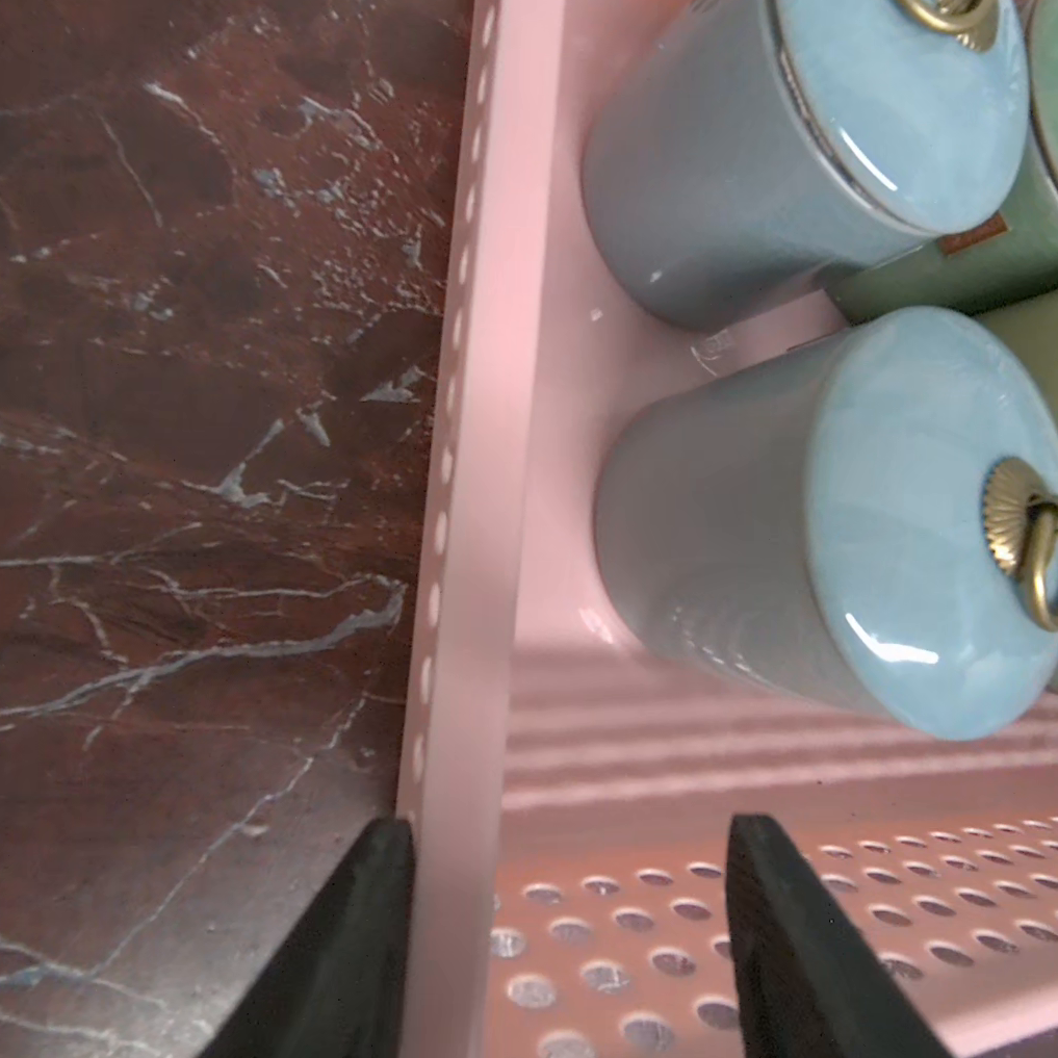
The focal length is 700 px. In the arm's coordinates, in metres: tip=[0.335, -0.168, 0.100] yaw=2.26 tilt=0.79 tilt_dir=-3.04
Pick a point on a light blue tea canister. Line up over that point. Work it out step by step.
Light blue tea canister: at (810, 133)
Spot straight below the gripper: (398, 725)
Offset right in the image ≈ 0.054 m
Offset up in the image ≈ 0.114 m
Image right, in the arm's axes = (cos(yaw), sin(yaw)) = (cos(2.26), sin(2.26)) = (-0.636, 0.772)
Image up, in the arm's axes = (-sin(yaw), cos(yaw)) = (-0.772, -0.636)
Move = offset right * image right + offset up * image up = 0.054 * (-0.636, 0.772) + 0.114 * (-0.772, -0.636) = (-0.122, -0.031) m
Goal = tip + move = (0.335, -0.168) + (-0.122, -0.031) = (0.213, -0.199) m
Length of the move = sqrt((-0.122)^2 + (-0.031)^2) = 0.126 m
Lined up before moving (within 0.02 m)? 0.126 >= 0.02, so no
